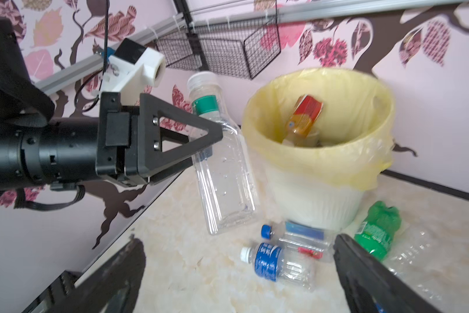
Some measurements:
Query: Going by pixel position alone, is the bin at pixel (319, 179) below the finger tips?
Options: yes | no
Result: no
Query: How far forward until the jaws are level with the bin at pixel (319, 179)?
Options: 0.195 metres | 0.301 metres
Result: 0.195 metres
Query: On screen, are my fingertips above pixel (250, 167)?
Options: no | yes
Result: no
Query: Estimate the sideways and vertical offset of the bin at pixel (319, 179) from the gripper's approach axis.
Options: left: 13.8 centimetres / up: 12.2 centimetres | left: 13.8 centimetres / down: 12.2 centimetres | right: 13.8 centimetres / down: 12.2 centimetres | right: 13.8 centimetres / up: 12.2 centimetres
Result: right: 13.8 centimetres / down: 12.2 centimetres
